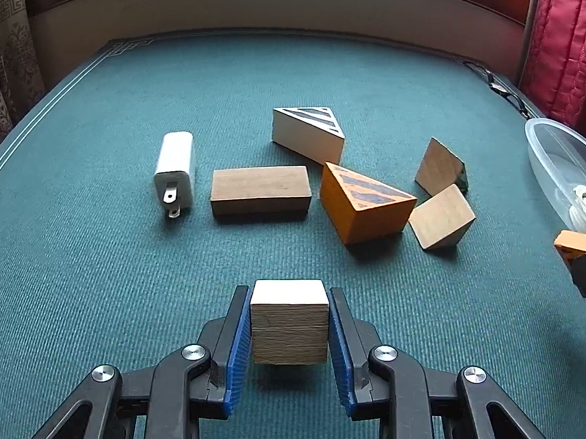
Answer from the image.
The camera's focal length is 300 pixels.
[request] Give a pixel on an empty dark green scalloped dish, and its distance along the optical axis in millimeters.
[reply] Not in this picture.
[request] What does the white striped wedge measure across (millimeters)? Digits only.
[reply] 38
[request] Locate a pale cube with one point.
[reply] 289,322
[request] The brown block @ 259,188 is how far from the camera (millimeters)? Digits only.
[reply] 181
